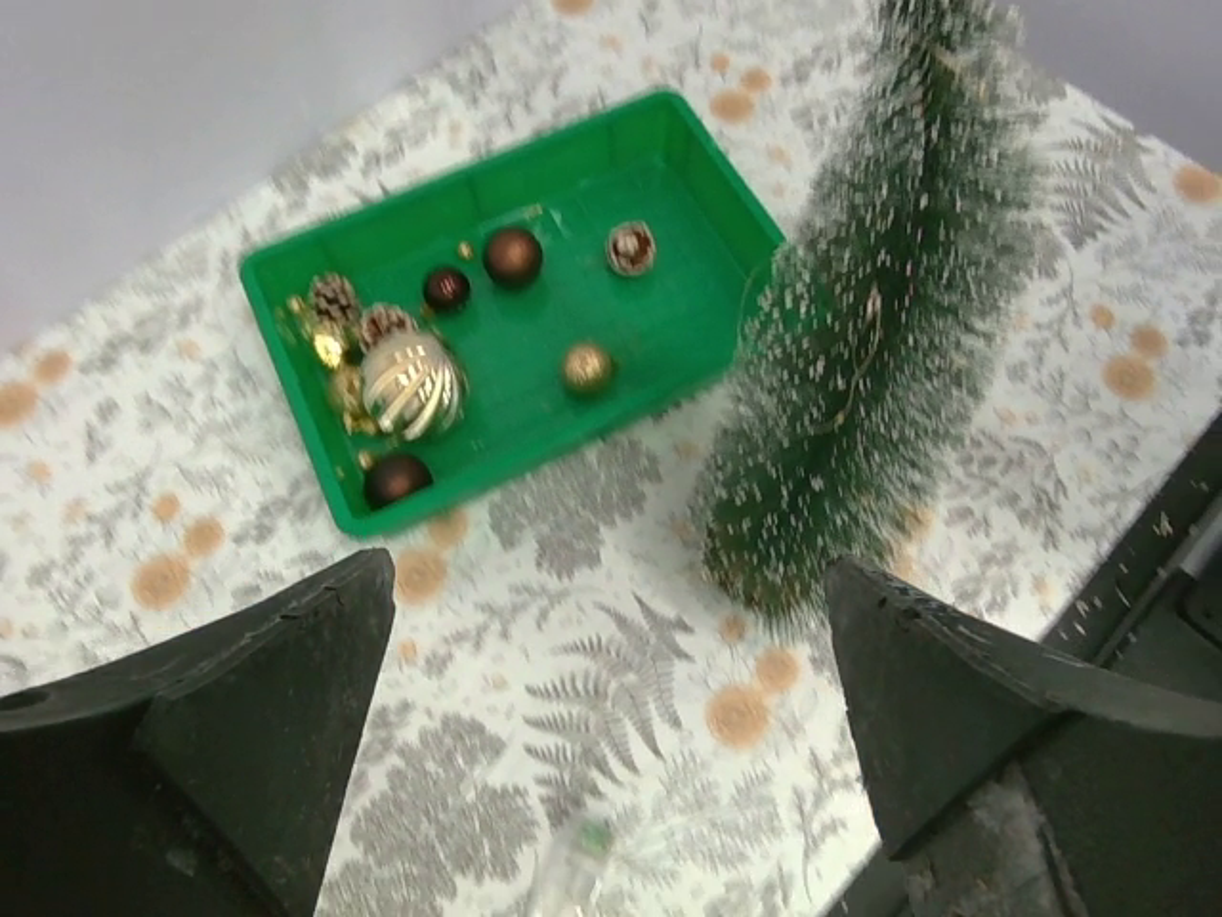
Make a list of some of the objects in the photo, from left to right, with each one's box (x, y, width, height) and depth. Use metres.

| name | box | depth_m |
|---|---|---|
| green plastic tray | [241, 92, 542, 445] | 0.618 |
| pine cone | [311, 273, 50, 52] | 0.560 |
| small gold ball | [311, 323, 37, 48] | 0.551 |
| small gold ball | [328, 365, 37, 51] | 0.535 |
| pine cone | [357, 304, 59, 48] | 0.545 |
| brown ornament ball | [363, 453, 70, 57] | 0.500 |
| brown ornament ball | [422, 266, 50, 49] | 0.567 |
| brown ornament ball | [483, 227, 61, 63] | 0.568 |
| small gold ball | [561, 342, 56, 53] | 0.539 |
| green artificial Christmas tree | [695, 0, 344, 627] | 0.279 |

